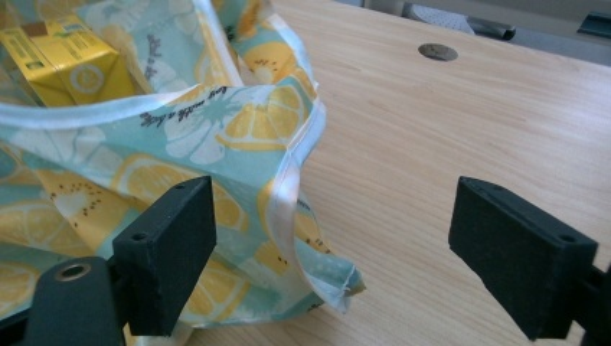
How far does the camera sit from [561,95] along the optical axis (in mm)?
333

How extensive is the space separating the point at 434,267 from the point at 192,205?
0.546 feet

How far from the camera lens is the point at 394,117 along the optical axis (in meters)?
0.299

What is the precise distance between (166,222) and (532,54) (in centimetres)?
49.3

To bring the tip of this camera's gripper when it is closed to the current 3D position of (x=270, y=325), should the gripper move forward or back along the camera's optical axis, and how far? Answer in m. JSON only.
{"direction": "forward", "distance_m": 0.055}

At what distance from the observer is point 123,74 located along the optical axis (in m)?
0.163

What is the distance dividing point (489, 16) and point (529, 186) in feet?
4.089

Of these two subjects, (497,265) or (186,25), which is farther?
(186,25)

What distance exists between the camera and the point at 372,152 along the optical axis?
0.265 meters

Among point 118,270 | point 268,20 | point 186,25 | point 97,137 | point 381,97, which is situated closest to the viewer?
point 118,270

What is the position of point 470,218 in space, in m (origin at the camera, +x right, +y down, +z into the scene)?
(0.046, 0.012, 0.087)

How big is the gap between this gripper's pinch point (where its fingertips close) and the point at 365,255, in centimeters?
10.1

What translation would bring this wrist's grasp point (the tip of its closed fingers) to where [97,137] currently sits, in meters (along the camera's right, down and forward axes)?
(-0.086, -0.022, 0.004)

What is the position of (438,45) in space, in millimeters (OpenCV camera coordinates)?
(178, -170, 411)

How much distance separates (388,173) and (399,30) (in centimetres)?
28.6

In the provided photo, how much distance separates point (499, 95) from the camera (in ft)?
1.083

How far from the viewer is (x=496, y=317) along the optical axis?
0.569 ft

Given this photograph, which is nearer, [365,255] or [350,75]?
[365,255]

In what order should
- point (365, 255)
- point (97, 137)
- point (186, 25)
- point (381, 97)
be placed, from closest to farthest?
point (97, 137), point (186, 25), point (365, 255), point (381, 97)

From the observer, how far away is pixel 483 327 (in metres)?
0.170

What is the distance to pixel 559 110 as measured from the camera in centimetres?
31.4

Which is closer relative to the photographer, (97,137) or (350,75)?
(97,137)

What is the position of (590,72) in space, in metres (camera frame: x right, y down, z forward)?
(0.340, -0.120, 0.370)

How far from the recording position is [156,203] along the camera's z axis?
0.075 meters

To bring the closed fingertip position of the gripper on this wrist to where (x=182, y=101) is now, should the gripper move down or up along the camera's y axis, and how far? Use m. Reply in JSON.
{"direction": "up", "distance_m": 0.035}

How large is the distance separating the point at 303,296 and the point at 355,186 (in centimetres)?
11.3
